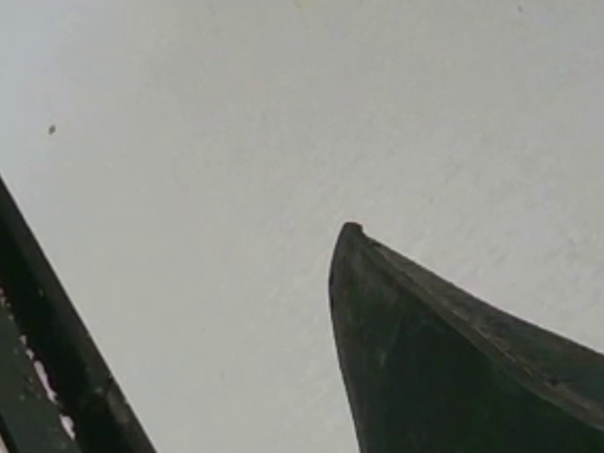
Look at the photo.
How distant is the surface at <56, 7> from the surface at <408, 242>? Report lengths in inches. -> 7.9 in
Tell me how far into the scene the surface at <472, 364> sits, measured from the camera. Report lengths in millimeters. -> 103 mm
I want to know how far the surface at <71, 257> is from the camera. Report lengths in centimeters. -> 39.9 cm
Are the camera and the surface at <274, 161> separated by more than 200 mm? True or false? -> True
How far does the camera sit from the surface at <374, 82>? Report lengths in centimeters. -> 30.9 cm
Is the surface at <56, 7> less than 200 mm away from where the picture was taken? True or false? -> False
